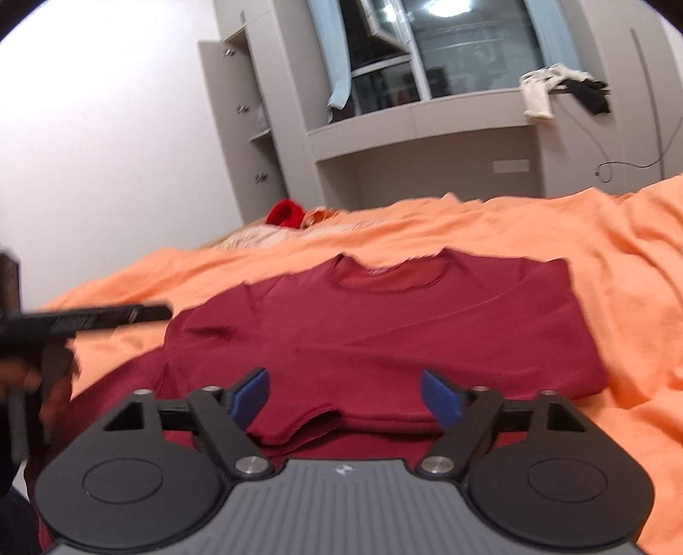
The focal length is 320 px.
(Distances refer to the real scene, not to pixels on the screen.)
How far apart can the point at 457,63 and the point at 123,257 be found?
2511 millimetres

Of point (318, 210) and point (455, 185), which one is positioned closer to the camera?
point (318, 210)

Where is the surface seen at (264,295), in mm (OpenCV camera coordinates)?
(-117, -3, 440)

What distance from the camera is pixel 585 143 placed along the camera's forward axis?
1.053 meters

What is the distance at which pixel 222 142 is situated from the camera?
1806mm

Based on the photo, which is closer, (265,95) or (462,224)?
(462,224)

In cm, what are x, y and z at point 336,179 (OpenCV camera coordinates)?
(-7.2, -78.6, 200.9)

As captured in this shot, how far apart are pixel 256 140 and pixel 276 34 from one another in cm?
80.5

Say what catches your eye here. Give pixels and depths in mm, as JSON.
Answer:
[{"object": "maroon shirt", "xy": [384, 333], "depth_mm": 269}, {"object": "orange bedsheet", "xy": [576, 239], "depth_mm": 328}]

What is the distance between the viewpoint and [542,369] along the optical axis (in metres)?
0.174

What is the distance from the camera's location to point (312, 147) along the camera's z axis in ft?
5.854

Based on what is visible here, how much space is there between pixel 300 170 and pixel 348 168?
0.388m

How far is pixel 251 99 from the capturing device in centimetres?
192.7

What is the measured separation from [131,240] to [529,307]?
1.782 m

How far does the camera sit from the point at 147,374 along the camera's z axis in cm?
27.3

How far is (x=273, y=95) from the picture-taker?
5.565ft

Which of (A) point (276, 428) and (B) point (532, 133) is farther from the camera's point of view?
(B) point (532, 133)

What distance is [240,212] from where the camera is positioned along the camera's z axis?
1995 mm
